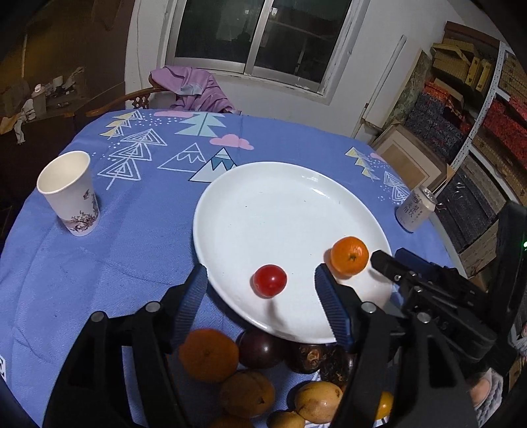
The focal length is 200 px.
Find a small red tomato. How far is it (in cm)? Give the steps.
Position in the image: (269, 280)
Edges: (257, 269), (280, 292)
Size in the image = sqrt((280 - 257)**2 + (292 - 269)**2) = 33 px
Actual size ~ 3.0 cm
Depth = focal length * actual size / size in the image = 200 * 3.0 / 33 = 18.2 cm
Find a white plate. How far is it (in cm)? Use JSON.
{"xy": [280, 214], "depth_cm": 27.4}
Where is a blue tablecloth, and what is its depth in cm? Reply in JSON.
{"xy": [99, 270], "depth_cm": 16.0}
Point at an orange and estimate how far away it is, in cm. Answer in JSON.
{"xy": [349, 256], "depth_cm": 21.5}
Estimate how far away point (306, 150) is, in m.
0.437
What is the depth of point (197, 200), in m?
0.263
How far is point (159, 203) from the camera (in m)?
0.242
